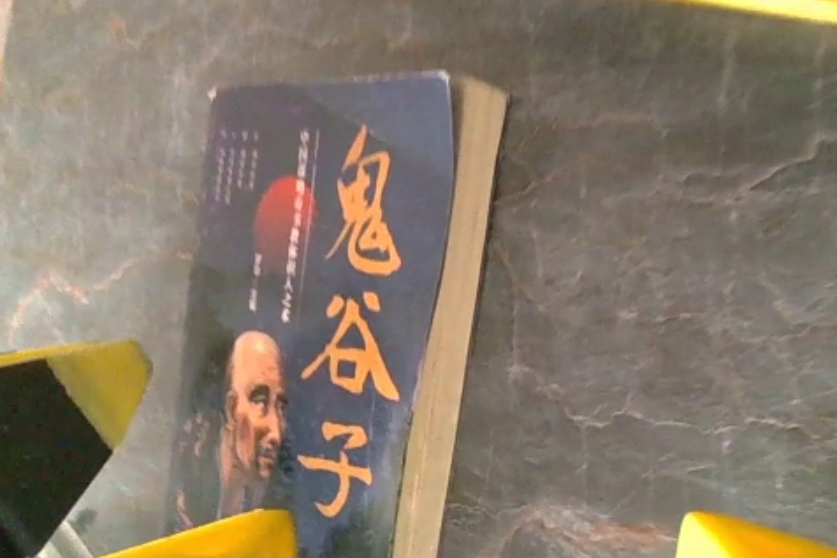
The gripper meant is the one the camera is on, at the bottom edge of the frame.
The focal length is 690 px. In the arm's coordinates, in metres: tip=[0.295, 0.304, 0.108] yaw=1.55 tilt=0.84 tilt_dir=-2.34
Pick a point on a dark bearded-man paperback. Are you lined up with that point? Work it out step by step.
Dark bearded-man paperback: pixel (329, 176)
Spot straight below the gripper: (727, 457)
Offset right in the picture ≈ -0.124 m
Offset up in the picture ≈ 0.081 m
Picture right, in the arm's axes = (cos(yaw), sin(yaw)) = (cos(1.55), sin(1.55)) = (0.021, 1.000)
Picture up, in the arm's axes = (-sin(yaw), cos(yaw)) = (-1.000, 0.021)
Move = offset right × picture right + offset up × picture up = -0.124 × (0.021, 1.000) + 0.081 × (-1.000, 0.021) = (-0.084, -0.122) m
Target = tip + move = (0.295, 0.304) + (-0.084, -0.122) = (0.211, 0.182) m
Distance to move = √((-0.084)² + (-0.122)²) = 0.148 m
Lined up (within 0.02 m)? 0.148 ≥ 0.02, so no
